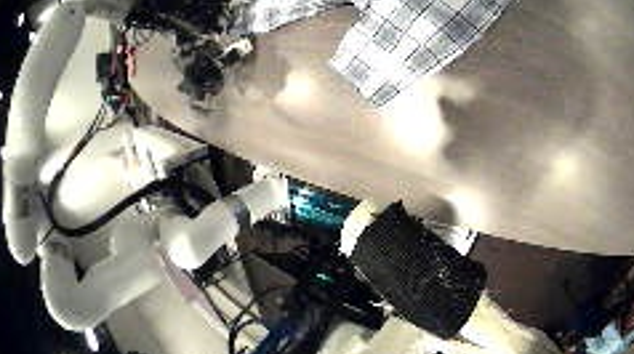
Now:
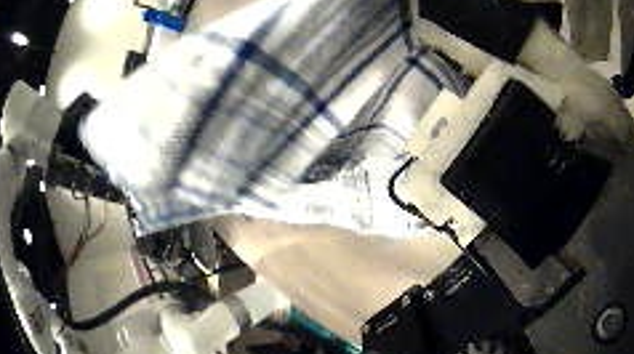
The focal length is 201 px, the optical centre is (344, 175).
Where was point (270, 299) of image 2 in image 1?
[269, 193]
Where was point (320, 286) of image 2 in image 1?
[303, 134]
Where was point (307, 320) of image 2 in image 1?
[308, 210]
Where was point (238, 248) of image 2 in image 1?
[228, 144]
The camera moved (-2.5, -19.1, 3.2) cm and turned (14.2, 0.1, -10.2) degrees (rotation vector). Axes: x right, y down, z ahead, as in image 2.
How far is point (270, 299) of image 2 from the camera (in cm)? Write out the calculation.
Match in image 1: (269, 193)
Lens distortion: too large to triangulate
Depth ≈ 45.2 cm
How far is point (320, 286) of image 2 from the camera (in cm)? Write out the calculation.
Match in image 1: (303, 134)
Lens distortion: too large to triangulate
Depth ≈ 32.3 cm
